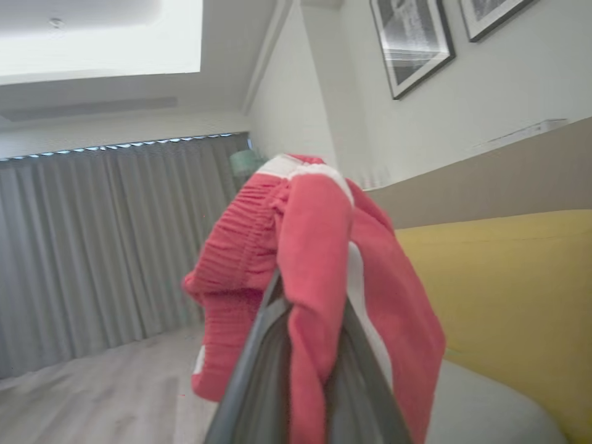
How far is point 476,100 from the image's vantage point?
122.9 cm

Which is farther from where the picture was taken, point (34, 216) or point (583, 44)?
point (34, 216)

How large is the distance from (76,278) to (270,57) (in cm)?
273.9

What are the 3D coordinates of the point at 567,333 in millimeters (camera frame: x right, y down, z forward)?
(524, 215, 541)

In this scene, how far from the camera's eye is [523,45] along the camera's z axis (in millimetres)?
1031

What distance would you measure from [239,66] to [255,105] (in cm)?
42.7

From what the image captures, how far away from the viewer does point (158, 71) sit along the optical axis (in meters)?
2.58

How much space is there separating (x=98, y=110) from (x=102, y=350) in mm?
2358

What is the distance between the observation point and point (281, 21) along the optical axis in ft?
7.09

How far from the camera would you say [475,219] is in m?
1.05

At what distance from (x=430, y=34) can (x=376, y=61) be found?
1.469ft

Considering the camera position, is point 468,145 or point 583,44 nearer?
point 583,44

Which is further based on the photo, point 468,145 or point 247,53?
point 247,53

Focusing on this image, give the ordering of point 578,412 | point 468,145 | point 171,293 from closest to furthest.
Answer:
point 578,412
point 468,145
point 171,293

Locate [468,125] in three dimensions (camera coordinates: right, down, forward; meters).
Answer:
(0.744, -0.415, 1.283)

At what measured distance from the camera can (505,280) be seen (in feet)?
2.12

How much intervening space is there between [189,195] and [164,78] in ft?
3.87

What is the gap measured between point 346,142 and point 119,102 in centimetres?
238.2

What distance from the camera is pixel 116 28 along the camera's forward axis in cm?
201.9

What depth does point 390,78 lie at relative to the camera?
1.64 metres

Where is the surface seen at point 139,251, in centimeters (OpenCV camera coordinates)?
(-161.8, 30.6, 313.7)

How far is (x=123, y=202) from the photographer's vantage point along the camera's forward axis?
314.8cm

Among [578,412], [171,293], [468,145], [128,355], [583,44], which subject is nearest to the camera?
[578,412]
